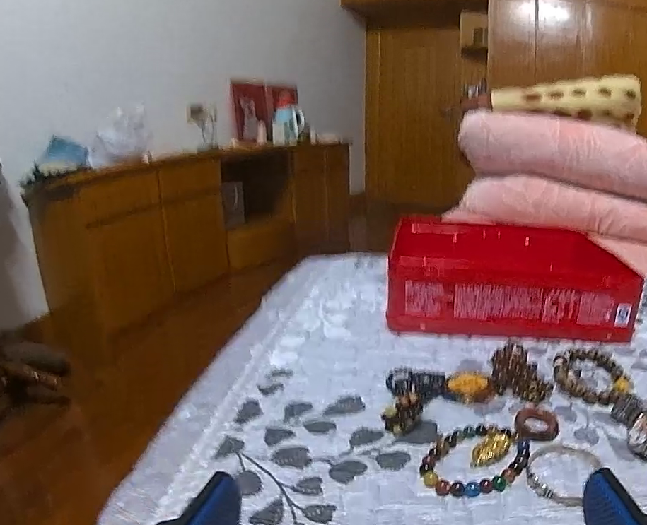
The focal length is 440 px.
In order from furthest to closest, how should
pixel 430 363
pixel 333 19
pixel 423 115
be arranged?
pixel 423 115
pixel 333 19
pixel 430 363

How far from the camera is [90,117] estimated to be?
69.61 inches

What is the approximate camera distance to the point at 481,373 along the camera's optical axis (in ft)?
0.972

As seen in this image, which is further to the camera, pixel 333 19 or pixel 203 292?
pixel 333 19

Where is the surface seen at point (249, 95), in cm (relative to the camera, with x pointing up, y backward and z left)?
(114.1, -278.6, 53.3)

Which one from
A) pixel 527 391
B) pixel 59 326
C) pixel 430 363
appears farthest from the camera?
pixel 59 326

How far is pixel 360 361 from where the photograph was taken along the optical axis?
0.348m

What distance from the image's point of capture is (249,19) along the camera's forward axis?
2.634m

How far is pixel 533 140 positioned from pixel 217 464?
43.36 inches

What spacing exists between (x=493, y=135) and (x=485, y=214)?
0.226 m

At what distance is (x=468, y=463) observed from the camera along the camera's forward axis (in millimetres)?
217

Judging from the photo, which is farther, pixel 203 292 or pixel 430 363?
pixel 203 292

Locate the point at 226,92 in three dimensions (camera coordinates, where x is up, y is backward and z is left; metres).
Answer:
(1.093, -2.591, 0.648)

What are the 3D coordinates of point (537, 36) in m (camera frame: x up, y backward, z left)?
(1.950, -2.895, -1.582)

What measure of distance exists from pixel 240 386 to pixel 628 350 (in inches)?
13.79

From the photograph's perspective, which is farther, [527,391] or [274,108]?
[274,108]

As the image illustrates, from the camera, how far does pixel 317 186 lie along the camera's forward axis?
2809mm

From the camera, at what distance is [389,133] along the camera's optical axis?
4.210 metres

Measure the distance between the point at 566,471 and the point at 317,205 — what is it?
8.840 feet

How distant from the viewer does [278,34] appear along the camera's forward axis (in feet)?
9.647

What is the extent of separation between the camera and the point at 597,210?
0.987m

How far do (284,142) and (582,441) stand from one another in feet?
8.098

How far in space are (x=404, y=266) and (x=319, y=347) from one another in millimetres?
103
